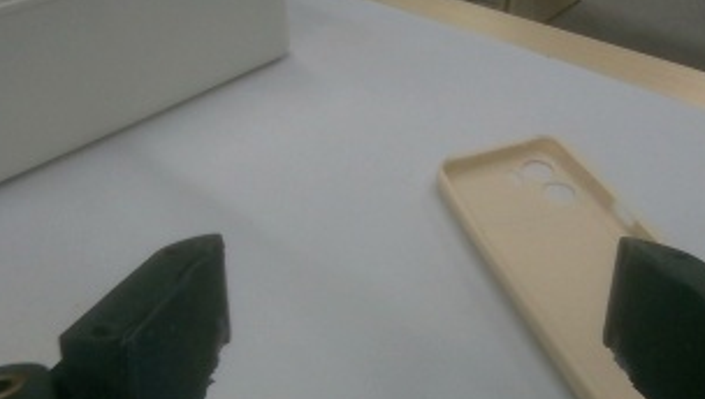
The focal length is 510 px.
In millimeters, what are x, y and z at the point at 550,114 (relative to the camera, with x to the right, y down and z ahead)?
(132, -56, 332)

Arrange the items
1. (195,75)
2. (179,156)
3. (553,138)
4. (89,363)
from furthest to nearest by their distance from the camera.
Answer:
(195,75) > (179,156) > (553,138) > (89,363)

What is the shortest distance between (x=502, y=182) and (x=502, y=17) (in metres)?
0.276

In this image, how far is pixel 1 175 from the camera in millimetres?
307

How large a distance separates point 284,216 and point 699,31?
7.079ft

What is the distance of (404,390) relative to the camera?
0.198 metres

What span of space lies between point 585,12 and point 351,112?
2059 millimetres

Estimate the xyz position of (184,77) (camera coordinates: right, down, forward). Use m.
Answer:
(-0.115, -0.083, 0.356)

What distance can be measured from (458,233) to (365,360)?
0.284 feet

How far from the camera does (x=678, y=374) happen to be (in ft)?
0.245

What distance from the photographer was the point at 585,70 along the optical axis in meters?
0.371

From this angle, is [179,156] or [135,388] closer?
[135,388]

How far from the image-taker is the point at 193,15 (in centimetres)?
34.0

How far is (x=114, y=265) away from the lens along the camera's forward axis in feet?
0.850

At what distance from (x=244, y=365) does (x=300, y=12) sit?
13.93 inches

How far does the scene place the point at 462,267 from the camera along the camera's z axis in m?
0.242

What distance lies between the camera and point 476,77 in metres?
0.373

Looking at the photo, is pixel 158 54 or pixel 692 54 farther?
pixel 692 54

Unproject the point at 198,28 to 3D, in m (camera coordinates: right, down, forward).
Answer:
(-0.102, -0.113, 0.346)

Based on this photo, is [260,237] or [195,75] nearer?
[260,237]

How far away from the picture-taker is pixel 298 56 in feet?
1.348

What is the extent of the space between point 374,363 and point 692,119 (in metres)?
0.268

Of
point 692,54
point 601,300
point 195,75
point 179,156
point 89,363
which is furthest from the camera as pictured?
point 692,54
